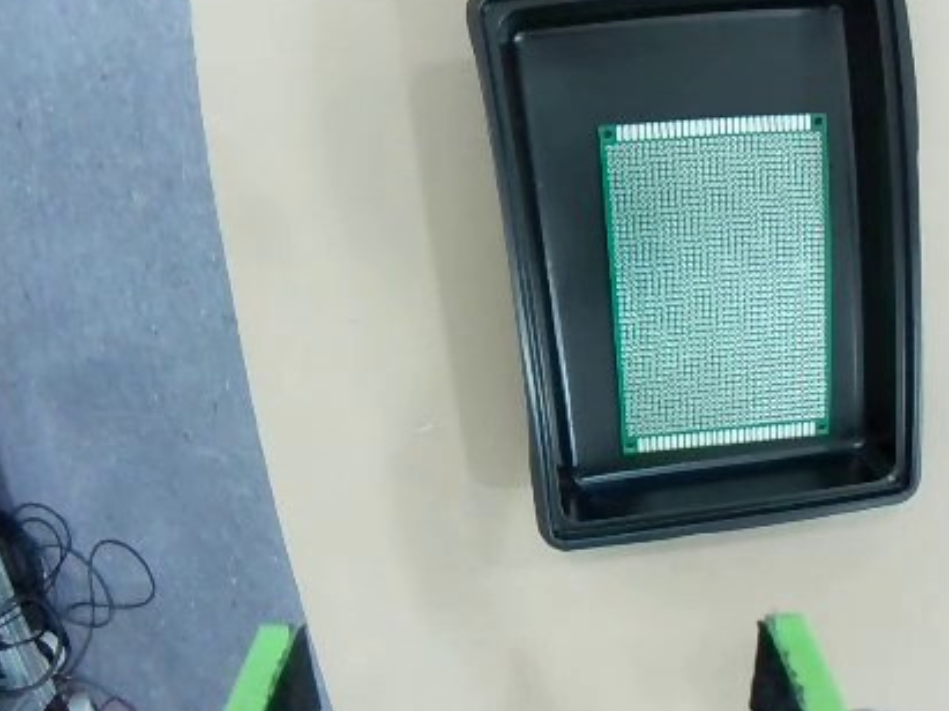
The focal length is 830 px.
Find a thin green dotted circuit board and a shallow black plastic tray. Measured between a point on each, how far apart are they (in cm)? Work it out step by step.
Thin green dotted circuit board: at (714, 199), depth: about 27.9 cm
Shallow black plastic tray: at (587, 49), depth: about 26.2 cm
Offset across the image: about 6.5 cm
Depth offset = 27.9 - 26.2 = 1.7 cm
Straight-line distance = sqrt(offset across the image^2 + depth offset^2) = sqrt(6.5^2 + 1.7^2) = 6.7 cm
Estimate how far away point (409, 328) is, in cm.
29.8
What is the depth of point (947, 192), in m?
0.278
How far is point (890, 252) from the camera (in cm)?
26.3
